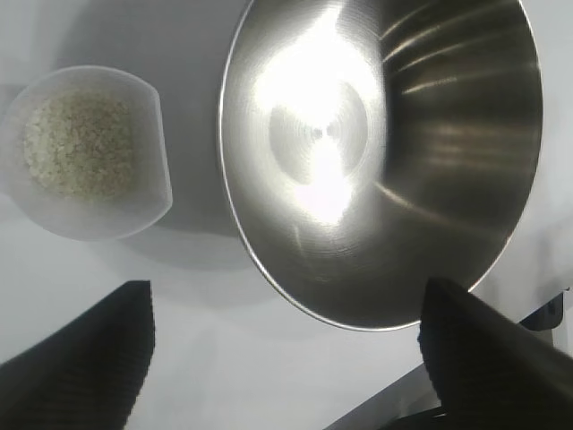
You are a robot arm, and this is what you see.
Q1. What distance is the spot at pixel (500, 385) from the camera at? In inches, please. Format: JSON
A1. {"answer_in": 3.3}

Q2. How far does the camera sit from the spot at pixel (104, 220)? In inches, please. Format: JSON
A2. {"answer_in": 10.3}

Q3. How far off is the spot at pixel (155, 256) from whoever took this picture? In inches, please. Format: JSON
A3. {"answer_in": 11.7}

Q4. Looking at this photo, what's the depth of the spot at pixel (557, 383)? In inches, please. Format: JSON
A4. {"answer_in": 2.9}

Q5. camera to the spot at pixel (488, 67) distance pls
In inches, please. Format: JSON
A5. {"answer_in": 11.0}

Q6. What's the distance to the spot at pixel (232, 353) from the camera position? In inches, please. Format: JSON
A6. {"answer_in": 13.2}

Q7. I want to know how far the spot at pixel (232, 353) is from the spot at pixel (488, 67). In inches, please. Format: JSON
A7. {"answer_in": 10.1}

